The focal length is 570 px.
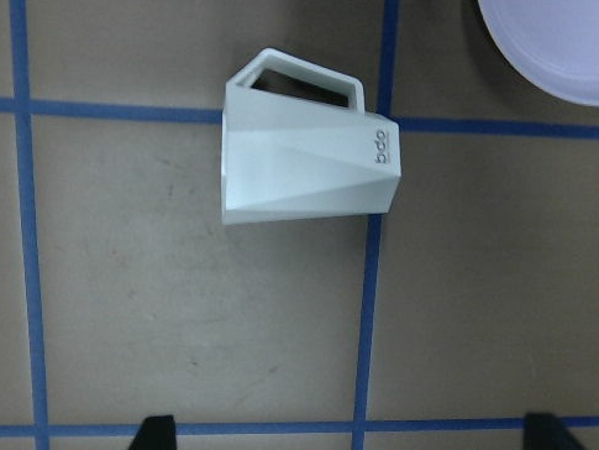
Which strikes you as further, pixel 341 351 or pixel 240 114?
pixel 341 351

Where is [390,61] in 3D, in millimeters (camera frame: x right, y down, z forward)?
(62, -112, 387)

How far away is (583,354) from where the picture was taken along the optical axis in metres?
0.462

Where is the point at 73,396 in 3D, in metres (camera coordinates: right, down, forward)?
(-0.167, 0.126, 0.428)

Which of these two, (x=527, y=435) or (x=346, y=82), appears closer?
(x=527, y=435)

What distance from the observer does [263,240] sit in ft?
1.350

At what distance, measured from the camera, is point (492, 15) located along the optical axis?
0.366 m

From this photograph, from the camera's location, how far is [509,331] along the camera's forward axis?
0.450m

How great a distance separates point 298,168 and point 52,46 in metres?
0.180

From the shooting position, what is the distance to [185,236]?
40.5 cm

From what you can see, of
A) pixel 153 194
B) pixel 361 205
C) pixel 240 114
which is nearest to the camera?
pixel 240 114

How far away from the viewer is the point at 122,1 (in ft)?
1.184

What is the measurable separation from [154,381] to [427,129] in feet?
0.895

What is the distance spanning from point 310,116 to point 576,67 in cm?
20.0

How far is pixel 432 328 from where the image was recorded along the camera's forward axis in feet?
1.454

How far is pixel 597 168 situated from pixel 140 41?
338 millimetres

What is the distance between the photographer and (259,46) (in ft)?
1.233

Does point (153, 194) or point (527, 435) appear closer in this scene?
point (527, 435)

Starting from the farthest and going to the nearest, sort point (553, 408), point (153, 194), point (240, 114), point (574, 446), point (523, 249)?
point (553, 408) > point (523, 249) > point (153, 194) > point (240, 114) > point (574, 446)

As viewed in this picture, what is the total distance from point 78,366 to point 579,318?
38.7 cm

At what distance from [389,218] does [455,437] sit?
19.8 centimetres

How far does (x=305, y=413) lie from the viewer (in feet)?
1.480

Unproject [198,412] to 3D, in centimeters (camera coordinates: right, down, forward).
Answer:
(-7.7, 14.3, 44.2)
